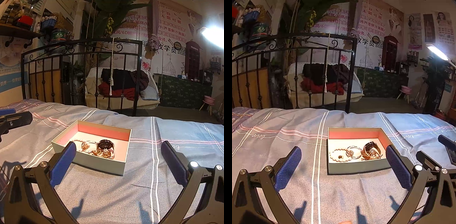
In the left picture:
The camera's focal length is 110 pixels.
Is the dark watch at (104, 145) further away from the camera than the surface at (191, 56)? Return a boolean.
False
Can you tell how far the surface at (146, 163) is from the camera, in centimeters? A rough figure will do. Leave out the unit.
24
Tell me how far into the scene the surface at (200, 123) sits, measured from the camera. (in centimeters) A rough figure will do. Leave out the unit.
43
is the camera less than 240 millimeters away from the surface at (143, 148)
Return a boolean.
False
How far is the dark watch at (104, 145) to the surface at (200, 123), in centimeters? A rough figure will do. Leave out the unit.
52
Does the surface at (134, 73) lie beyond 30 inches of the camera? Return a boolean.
True
